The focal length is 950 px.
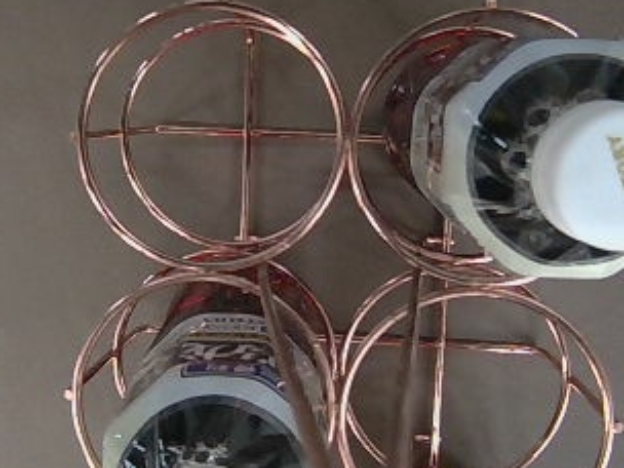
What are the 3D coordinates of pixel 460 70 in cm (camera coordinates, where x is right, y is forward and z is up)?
(4.2, 27.3, 4.6)

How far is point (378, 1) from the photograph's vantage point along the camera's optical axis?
404 mm

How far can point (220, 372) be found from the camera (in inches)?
10.04

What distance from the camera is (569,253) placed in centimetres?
23.2

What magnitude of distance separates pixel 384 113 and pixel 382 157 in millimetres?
19

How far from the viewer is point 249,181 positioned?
0.418 meters

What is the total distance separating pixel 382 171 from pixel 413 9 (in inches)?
2.75

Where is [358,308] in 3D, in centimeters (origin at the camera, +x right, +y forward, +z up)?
(2.0, 42.1, -3.3)

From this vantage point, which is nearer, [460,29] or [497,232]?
[497,232]

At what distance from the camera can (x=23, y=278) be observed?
43.1 centimetres

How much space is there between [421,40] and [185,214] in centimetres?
12.7

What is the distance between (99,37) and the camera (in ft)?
1.364

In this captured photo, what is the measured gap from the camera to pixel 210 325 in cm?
30.3

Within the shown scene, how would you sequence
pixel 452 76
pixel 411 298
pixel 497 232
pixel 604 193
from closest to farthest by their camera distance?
pixel 604 193 → pixel 497 232 → pixel 452 76 → pixel 411 298

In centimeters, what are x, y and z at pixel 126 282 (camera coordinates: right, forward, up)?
(-8.4, 42.8, -2.2)

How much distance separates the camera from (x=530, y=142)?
0.723ft

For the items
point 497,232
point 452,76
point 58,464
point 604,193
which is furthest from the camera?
point 58,464

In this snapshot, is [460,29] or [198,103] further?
[198,103]

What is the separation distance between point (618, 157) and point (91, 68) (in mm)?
279

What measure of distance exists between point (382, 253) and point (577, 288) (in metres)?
0.084

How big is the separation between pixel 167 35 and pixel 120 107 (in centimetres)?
3.8

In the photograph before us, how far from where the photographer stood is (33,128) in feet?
1.386

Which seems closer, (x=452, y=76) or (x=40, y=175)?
(x=452, y=76)
